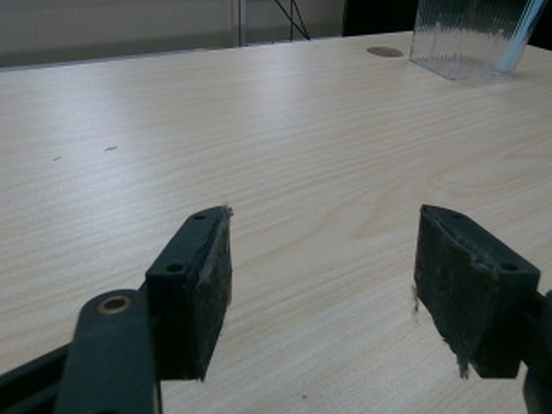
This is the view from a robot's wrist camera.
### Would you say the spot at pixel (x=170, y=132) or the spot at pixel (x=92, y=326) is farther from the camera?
the spot at pixel (x=170, y=132)

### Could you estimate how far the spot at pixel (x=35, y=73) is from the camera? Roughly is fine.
15 in

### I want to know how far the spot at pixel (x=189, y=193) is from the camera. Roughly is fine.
9 in

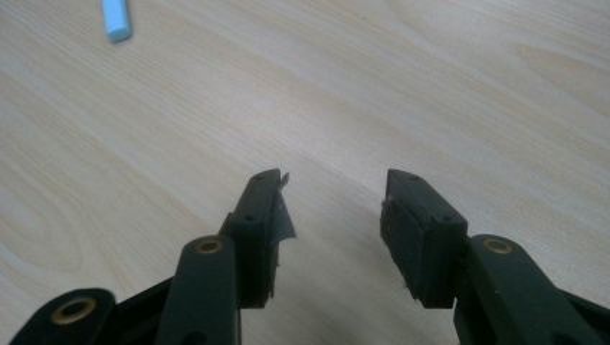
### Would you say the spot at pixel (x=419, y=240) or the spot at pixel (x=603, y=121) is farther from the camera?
the spot at pixel (x=603, y=121)

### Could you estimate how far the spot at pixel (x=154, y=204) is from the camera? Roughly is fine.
6 in

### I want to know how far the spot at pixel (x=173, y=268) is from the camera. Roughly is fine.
5 in

